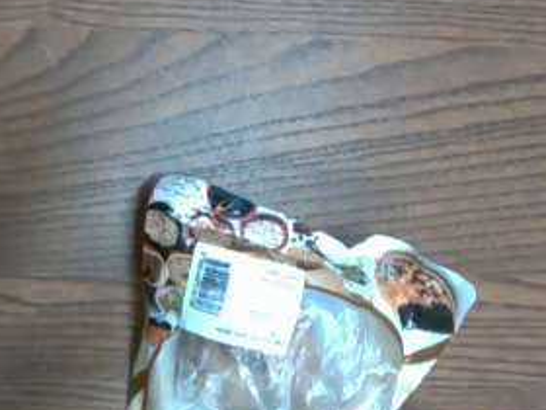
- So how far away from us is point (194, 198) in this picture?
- Point (194, 198) has a depth from the camera of 27.4 cm.
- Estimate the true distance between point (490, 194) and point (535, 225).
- distance from point (490, 194) to point (535, 225) is roughly 3.1 cm
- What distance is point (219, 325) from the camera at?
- As far as I can tell, point (219, 325) is 27.1 cm from the camera.
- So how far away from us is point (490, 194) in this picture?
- Point (490, 194) has a depth from the camera of 35.6 cm.
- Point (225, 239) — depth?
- In this image, the depth of point (225, 239) is roughly 27.4 cm.
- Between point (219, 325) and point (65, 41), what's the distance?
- The segment joining point (219, 325) and point (65, 41) has a length of 15.3 cm.
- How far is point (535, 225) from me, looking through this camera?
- Seen from the camera, point (535, 225) lies at a depth of 36.3 cm.
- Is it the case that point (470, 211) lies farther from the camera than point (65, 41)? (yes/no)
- yes
